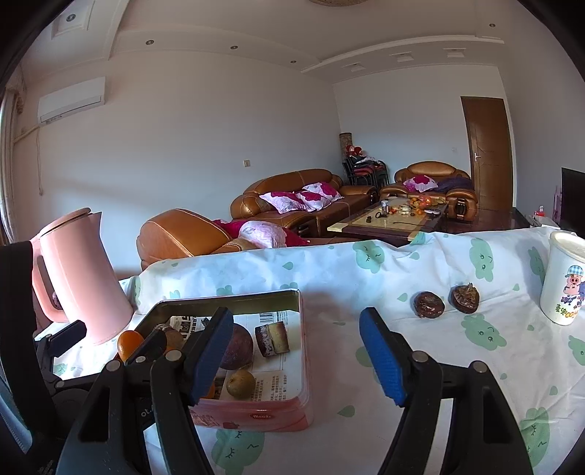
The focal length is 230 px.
Between pixel <361, 269> and pixel <394, 209>, which is further from where the shot was taken? Pixel <394, 209>.
Between pixel <241, 285> and pixel <328, 380>, which is further from where the shot was taken? Pixel <241, 285>.
Between pixel <344, 208> and pixel <191, 182>, which is further from where the shot was taken? Pixel <344, 208>.
For the log: distance between pixel <394, 209> and pixel <328, 380>? Use meters. 1.99 meters.
Pixel <191, 182> is how far from pixel <225, 179>? Use meters. 0.45 meters.
Say the depth of pixel <225, 179>. Use meters. 2.57 meters.
Estimate the distance that separates pixel <241, 285> and pixel <361, 269>. Use meters. 0.17 meters.
